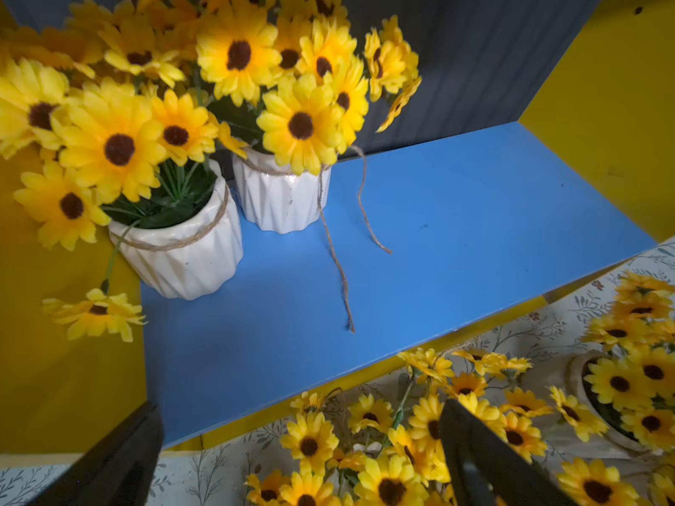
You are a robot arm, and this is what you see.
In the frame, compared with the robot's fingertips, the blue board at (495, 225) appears higher.
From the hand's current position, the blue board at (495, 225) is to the right.
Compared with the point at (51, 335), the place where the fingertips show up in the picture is lower.
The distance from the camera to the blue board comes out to 29.2 cm.
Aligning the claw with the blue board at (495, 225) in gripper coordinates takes 20.1 cm to the right and 2.0 cm down.
